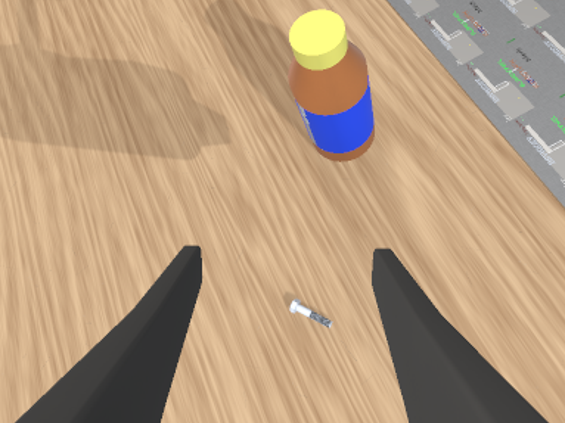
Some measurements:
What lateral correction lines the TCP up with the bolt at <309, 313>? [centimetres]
1.4 centimetres to the right
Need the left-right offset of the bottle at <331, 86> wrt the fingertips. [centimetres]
2.4 centimetres to the right
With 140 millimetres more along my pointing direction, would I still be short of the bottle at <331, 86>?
no
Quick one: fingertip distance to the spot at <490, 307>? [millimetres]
167 millimetres
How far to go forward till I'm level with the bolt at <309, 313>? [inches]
4.0 inches
